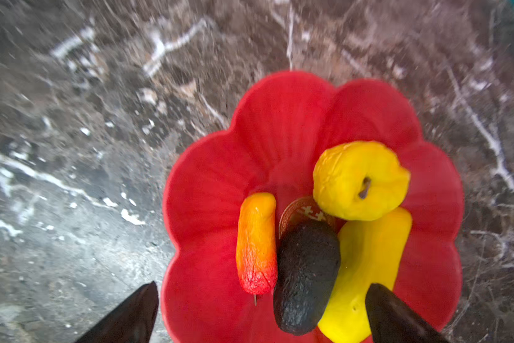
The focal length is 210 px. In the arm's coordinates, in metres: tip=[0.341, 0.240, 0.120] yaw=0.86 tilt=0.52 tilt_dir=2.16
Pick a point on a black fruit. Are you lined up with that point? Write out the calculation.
Black fruit: at (307, 273)
Where the gripper would land: (244, 243)
Gap right in the picture ≈ 0.047 m
Gap up in the picture ≈ -0.020 m
Picture right, in the arm's axes = (cos(yaw), sin(yaw)) = (cos(0.86), sin(0.86)) = (0.652, 0.758)
Picture up, in the arm's axes = (-sin(yaw), cos(yaw)) = (-0.758, 0.652)
Move = gap right × picture right + gap up × picture up = 0.047 × (0.652, 0.758) + (-0.020) × (-0.758, 0.652) = (0.046, 0.023) m
New position = tip + move = (0.341, 0.240) + (0.046, 0.023) = (0.387, 0.263) m
Distance to move = √(0.046² + 0.023²) = 0.051 m
Lined up (within 0.02 m)? 0.051 ≥ 0.02, so no
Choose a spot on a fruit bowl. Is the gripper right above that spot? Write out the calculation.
Fruit bowl: at (210, 176)
Where the gripper would land: (244, 243)
Gap right in the picture ≈ -0.027 m
Gap up in the picture ≈ 0.051 m
Picture right, in the arm's axes = (cos(yaw), sin(yaw)) = (cos(0.86), sin(0.86)) = (0.652, 0.758)
Picture up, in the arm's axes = (-sin(yaw), cos(yaw)) = (-0.758, 0.652)
Move = gap right × picture right + gap up × picture up = -0.027 × (0.652, 0.758) + 0.051 × (-0.758, 0.652) = (-0.056, 0.013) m
New position = tip + move = (0.341, 0.240) + (-0.056, 0.013) = (0.285, 0.253) m
Distance to move = √((-0.056)² + 0.013²) = 0.057 m
Lined up (within 0.02 m)? 0.057 ≥ 0.02, so no
